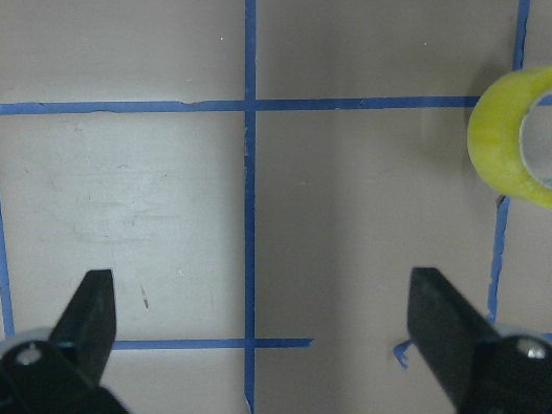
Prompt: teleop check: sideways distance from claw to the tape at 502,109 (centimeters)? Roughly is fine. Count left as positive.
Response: -20

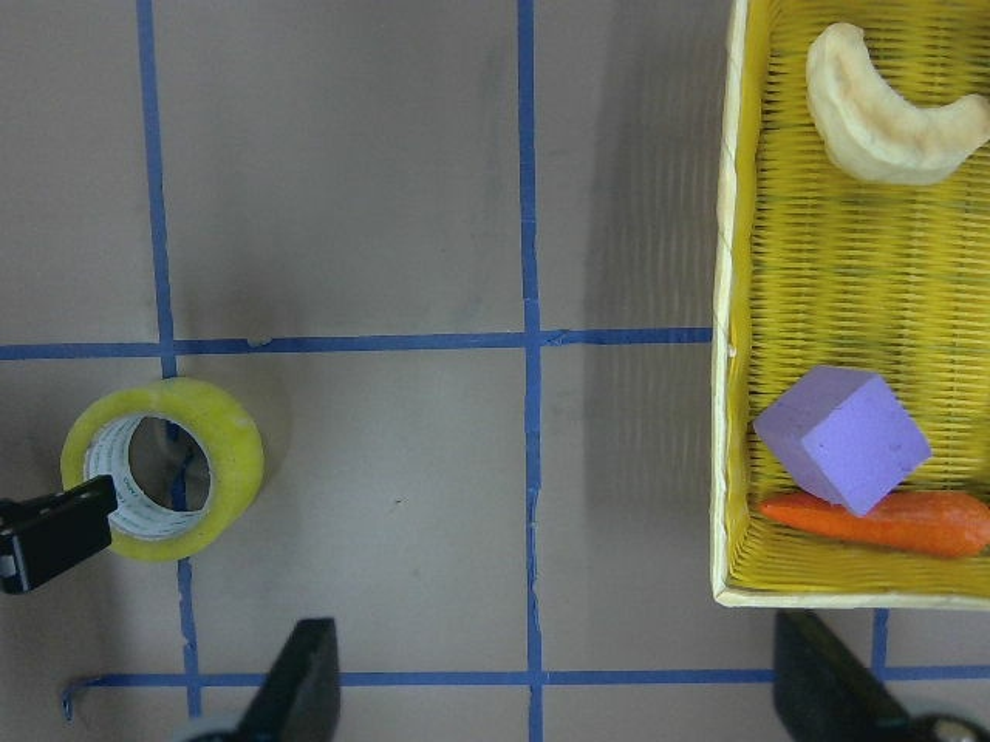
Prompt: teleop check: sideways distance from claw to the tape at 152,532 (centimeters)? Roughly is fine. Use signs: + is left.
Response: 24

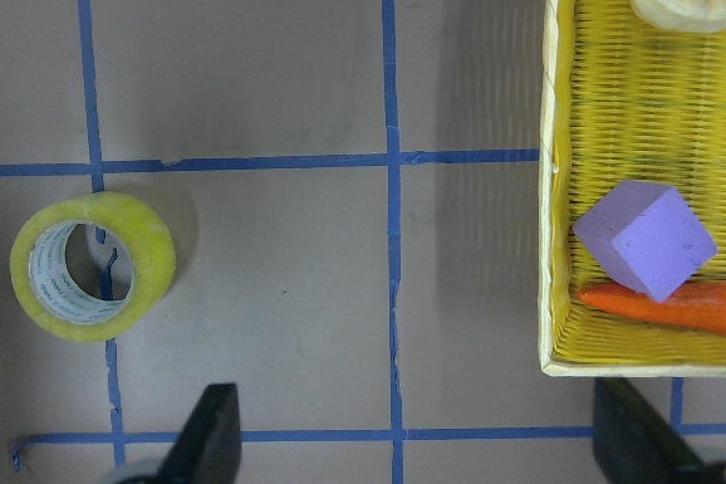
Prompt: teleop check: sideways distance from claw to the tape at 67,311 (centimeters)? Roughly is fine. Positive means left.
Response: 25

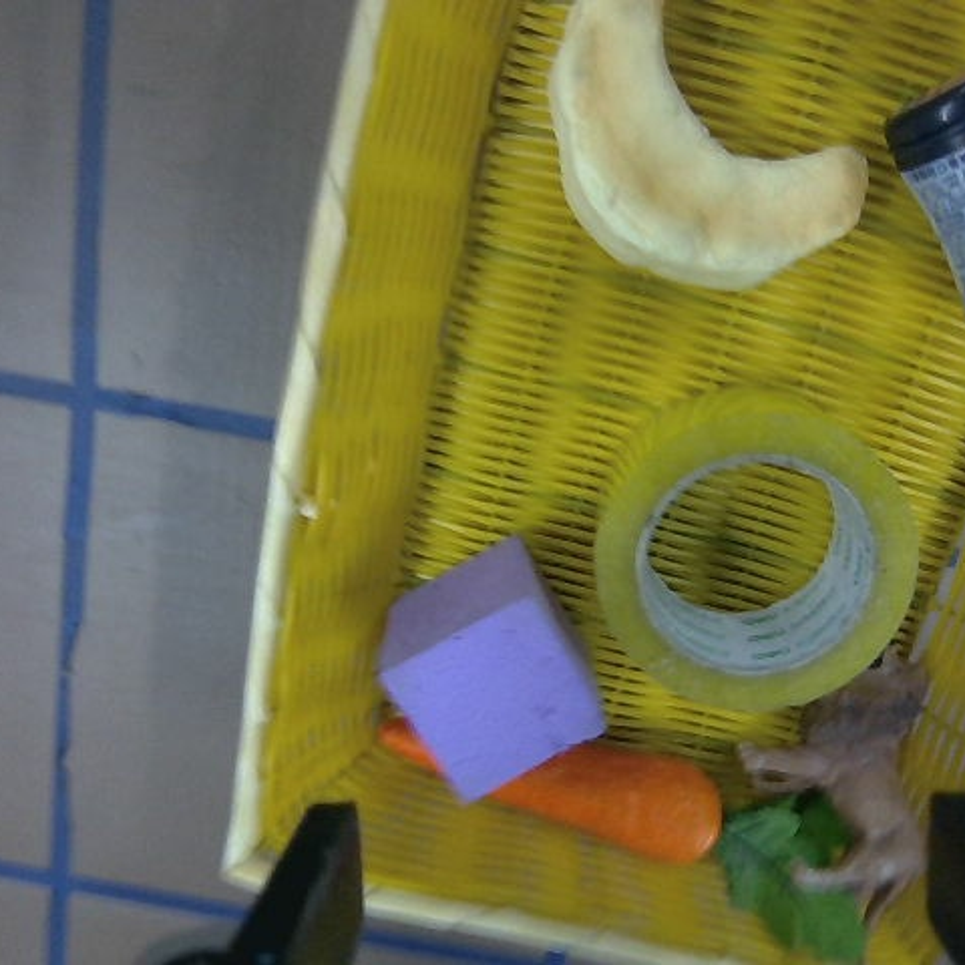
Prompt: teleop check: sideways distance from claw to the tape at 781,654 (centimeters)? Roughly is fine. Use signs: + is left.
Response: -6

